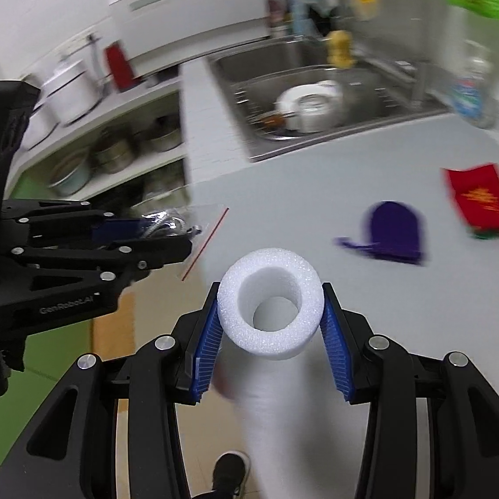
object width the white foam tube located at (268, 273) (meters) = 0.043
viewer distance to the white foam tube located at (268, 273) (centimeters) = 11.3
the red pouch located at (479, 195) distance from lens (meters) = 0.261
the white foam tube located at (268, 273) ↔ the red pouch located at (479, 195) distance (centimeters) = 30.2
